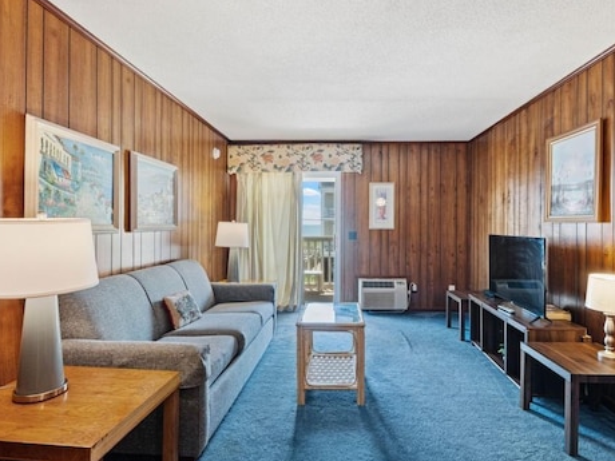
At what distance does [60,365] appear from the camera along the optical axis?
157cm

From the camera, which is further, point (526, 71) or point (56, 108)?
point (526, 71)

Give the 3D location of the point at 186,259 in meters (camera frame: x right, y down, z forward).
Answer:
(-1.21, 0.30, 3.83)

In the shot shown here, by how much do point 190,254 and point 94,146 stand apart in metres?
1.81

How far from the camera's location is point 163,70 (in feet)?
9.61

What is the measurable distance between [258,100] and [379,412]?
2.82 metres

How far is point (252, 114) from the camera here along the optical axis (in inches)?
158

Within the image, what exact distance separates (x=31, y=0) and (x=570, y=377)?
347 centimetres

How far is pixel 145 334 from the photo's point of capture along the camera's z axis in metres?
2.57

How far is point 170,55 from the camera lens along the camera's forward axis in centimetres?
266

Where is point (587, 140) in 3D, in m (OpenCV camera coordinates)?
(2.02, -0.64, 2.59)

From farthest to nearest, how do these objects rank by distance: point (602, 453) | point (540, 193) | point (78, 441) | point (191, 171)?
point (191, 171) → point (540, 193) → point (602, 453) → point (78, 441)

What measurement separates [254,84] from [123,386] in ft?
8.01

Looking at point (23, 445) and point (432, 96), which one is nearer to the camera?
point (23, 445)

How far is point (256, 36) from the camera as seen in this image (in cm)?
233

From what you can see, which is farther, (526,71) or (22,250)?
(526,71)

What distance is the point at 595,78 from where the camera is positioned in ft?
8.33

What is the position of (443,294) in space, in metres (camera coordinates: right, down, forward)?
(1.93, 0.91, 5.19)

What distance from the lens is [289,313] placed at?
5.19 m

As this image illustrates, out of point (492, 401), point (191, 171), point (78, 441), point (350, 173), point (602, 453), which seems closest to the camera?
point (78, 441)

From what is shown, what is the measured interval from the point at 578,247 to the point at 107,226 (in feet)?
11.2

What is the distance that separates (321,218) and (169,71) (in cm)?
324

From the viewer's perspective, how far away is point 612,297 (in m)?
2.05
